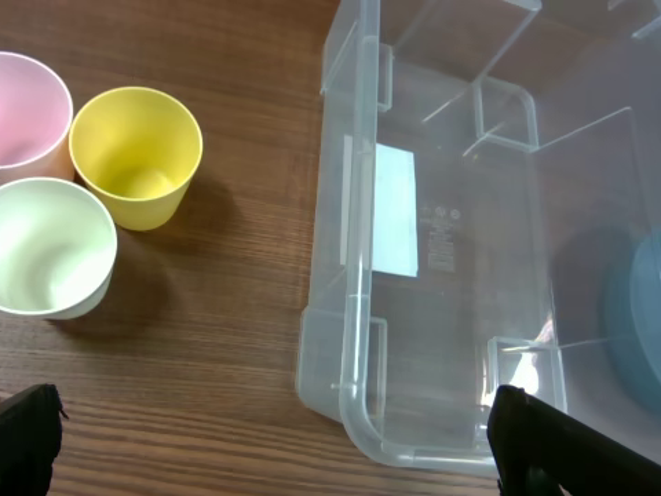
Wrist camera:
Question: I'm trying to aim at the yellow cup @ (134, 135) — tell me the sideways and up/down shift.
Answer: Shift 10.0 cm left and 0.6 cm up.

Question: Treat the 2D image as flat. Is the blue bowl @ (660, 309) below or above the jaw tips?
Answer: The blue bowl @ (660, 309) appears above the jaw tips in the 2D image.

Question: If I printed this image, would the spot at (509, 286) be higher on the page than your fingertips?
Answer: Yes.

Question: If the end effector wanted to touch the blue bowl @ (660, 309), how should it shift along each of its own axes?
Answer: Shift 28.2 cm right, 11.1 cm down and 20.3 cm forward.

